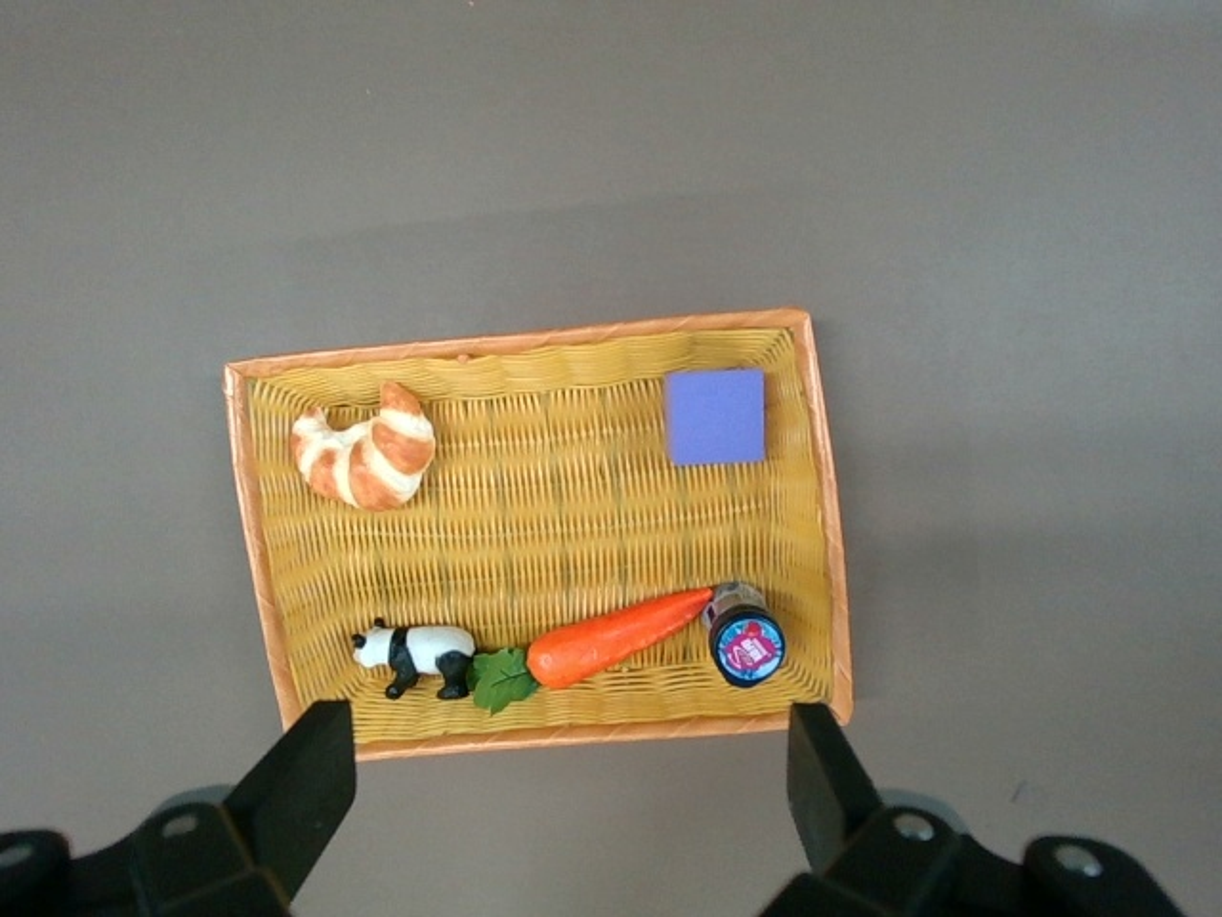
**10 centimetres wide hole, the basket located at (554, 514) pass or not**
No

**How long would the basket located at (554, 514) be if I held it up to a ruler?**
39.8 centimetres

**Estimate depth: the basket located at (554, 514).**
55.3 centimetres

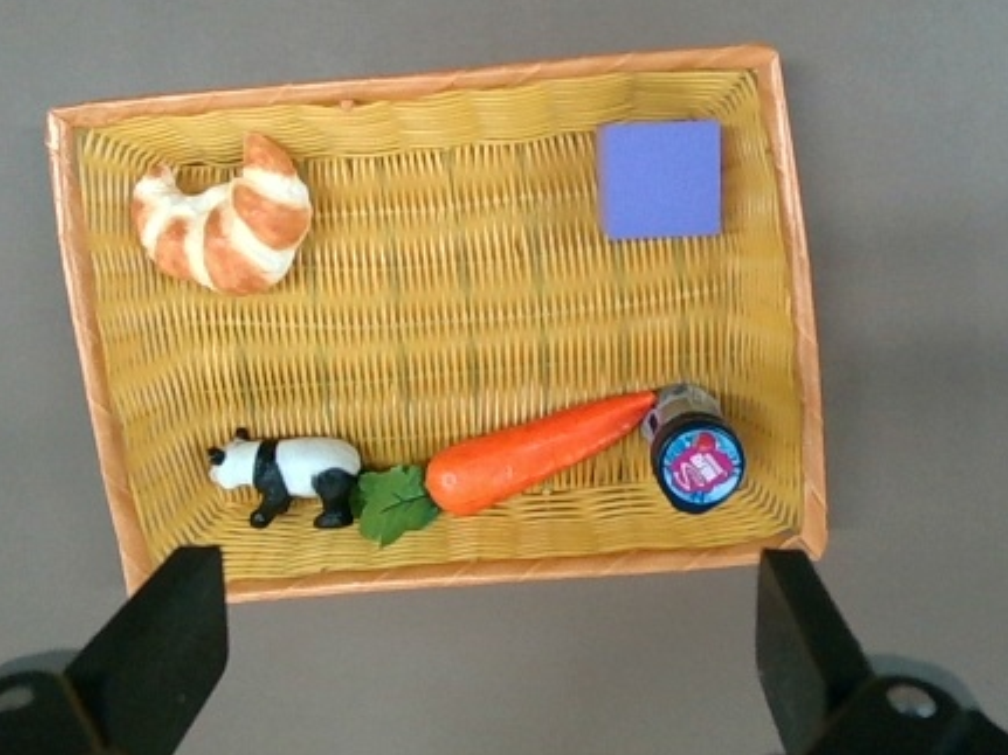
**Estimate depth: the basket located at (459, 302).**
54.6 centimetres

